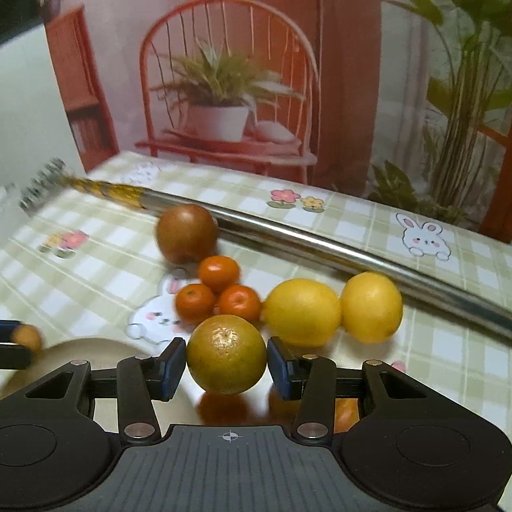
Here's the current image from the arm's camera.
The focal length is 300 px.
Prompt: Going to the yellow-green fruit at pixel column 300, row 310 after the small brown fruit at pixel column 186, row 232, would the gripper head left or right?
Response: Right.

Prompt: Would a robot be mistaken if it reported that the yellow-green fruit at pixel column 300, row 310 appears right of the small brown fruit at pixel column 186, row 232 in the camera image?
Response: No.

